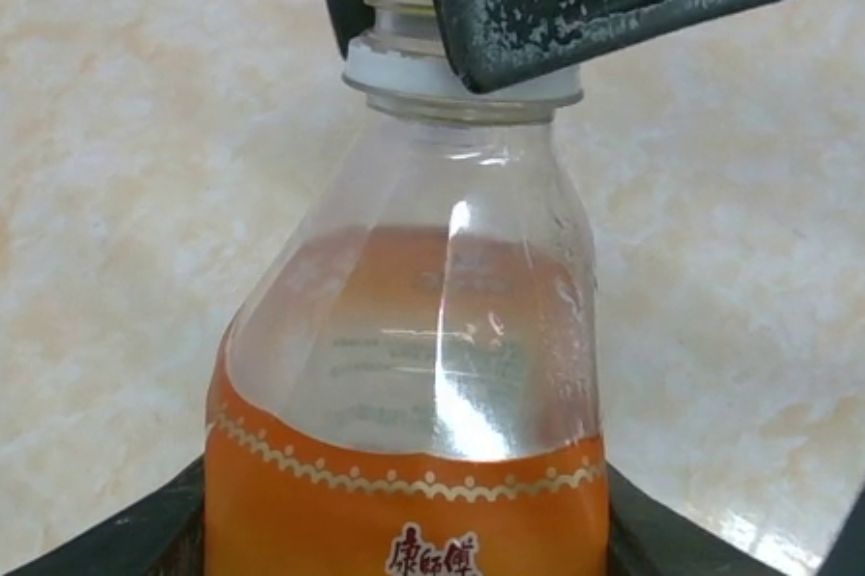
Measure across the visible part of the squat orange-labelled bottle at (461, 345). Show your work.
Physical size ≈ 4.6 cm
Endpoints: (223, 345), (593, 345)
Size in the image = 593 - 223 = 370 px
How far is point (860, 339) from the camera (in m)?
0.421
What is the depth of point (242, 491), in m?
0.097
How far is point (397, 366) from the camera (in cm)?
9.5
